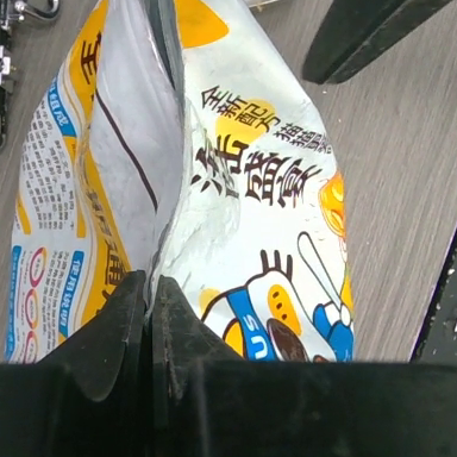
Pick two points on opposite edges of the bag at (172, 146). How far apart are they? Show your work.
Physical size: about 12.9 cm
Edges: (24, 146), (331, 146)
Apparent size = 331 - 24 = 307 px
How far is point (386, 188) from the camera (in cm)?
38.0
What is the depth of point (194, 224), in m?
0.167
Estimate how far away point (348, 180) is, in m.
0.382
